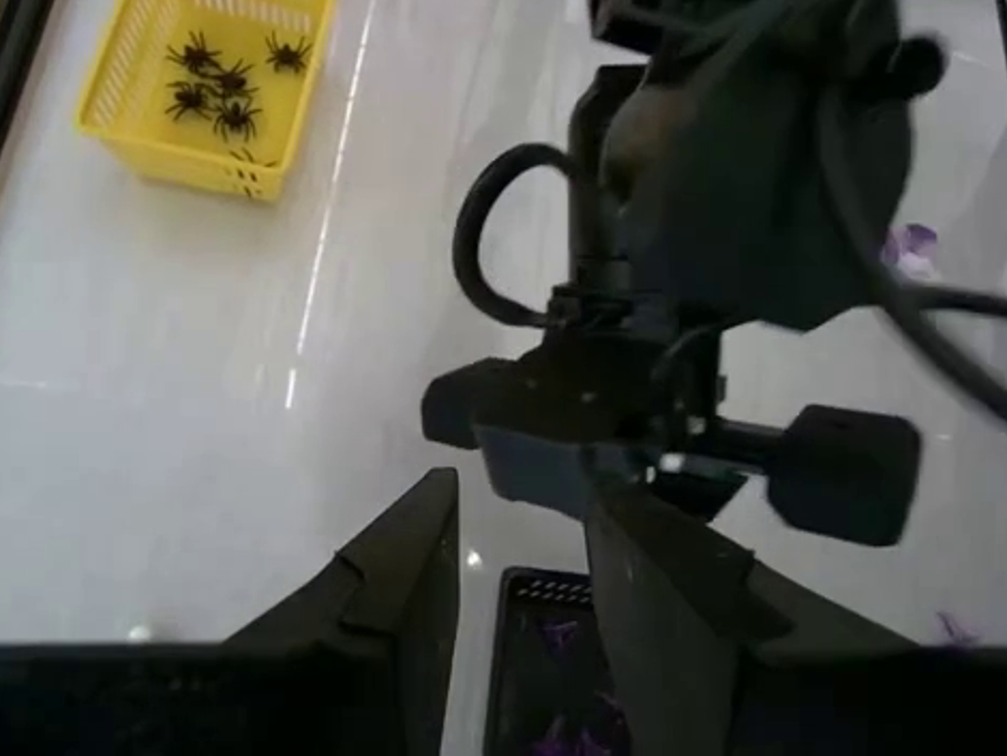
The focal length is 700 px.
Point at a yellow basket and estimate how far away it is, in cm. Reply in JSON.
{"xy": [172, 150], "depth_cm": 36.5}
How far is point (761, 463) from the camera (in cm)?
23.0
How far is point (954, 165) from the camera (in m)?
0.535
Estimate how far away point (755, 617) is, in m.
0.062
